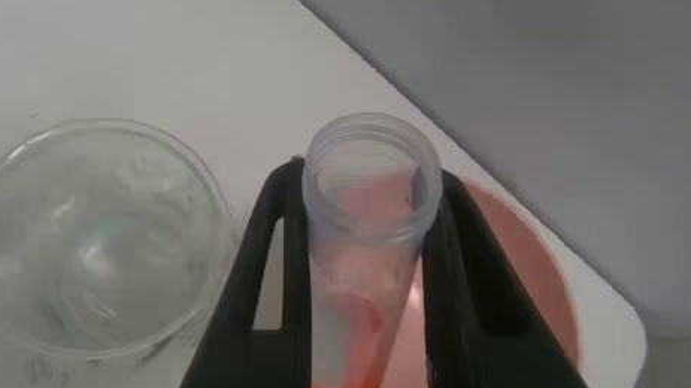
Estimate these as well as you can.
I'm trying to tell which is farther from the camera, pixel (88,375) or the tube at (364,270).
Pixel (88,375).
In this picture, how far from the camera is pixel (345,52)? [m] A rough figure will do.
Around 0.34 m.
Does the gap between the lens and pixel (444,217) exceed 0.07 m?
Yes.
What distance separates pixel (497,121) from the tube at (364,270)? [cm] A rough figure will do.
Around 23 cm.
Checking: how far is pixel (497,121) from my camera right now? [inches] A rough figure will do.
Around 12 in.
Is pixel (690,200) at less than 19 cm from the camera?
No.
